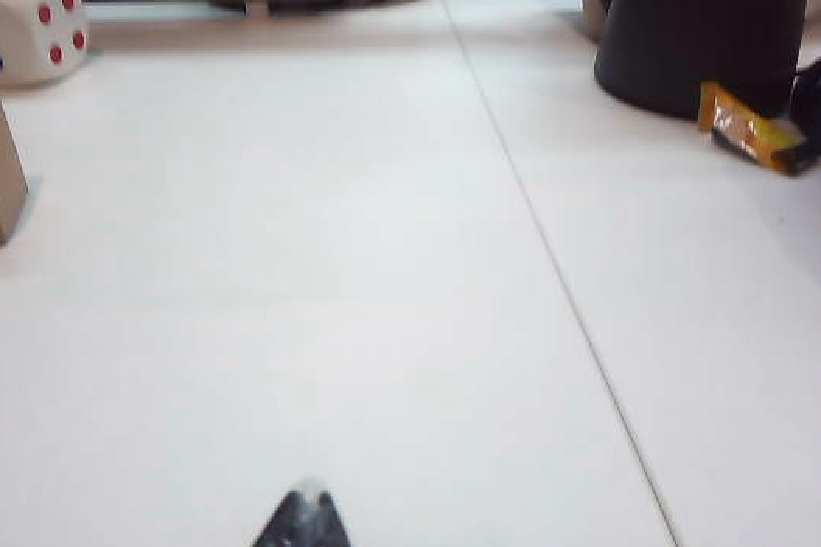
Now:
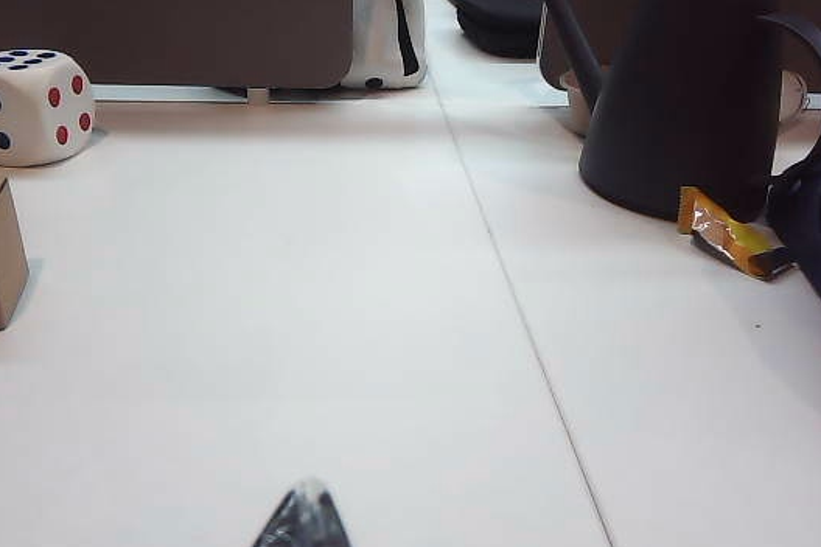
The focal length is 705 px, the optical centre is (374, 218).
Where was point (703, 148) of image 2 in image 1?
[726, 41]
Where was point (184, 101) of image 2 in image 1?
[180, 19]
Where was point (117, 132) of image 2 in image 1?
[112, 51]
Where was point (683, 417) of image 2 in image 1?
[703, 311]
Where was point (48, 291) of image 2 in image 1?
[49, 207]
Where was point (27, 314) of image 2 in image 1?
[27, 231]
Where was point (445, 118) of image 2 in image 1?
[453, 27]
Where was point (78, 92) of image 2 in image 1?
[69, 9]
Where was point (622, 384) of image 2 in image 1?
[640, 281]
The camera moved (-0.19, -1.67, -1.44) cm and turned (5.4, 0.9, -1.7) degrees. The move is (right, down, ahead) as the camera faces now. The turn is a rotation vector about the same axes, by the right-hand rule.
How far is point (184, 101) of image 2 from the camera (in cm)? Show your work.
Match in image 1: (180, 19)
Lens distortion: small
Corrected for the turn = (180, 19) rotated by (-5.4, -0.9, 1.7) degrees = (177, 83)
Shift in y = 83 - 101 = -18 px
Pixels from centre = 83 - 218 = -135 px
Depth = (focal length * move down - pixels from centre * move ahead) / shift = (705 * (-1.67) - (-135) * (-1.44)) / (-18) = (-1177.35 - 194.4) / (-18) = -1371.75 / (-18) = 76.2 cm
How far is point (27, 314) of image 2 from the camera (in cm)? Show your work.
Match in image 1: (27, 231)
Lens distortion: small
Corrected for the turn = (27, 231) rotated by (-5.4, -0.9, 1.7) degrees = (10, 287)
Shift in y = 287 - 314 = -27 px
Pixels from centre = 287 - 218 = 69 px
Depth = (focal length * move down - pixels from centre * move ahead) / shift = (705 * (-1.67) - 69 * (-1.44)) / (-27) = (-1177.35 - (-99.36)) / (-27) = -1077.99 / (-27) = 39.9 cm
